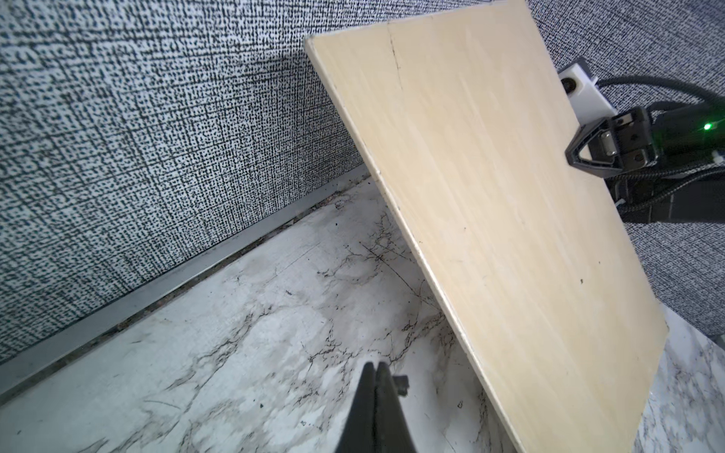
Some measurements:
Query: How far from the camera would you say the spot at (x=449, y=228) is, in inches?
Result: 6 in
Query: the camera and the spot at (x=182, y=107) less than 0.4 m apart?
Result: yes
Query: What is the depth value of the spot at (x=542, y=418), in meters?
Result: 0.17 m
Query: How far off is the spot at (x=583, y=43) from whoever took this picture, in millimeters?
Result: 446 mm
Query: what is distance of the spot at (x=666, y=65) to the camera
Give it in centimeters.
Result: 40 cm
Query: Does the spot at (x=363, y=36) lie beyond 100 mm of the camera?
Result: yes
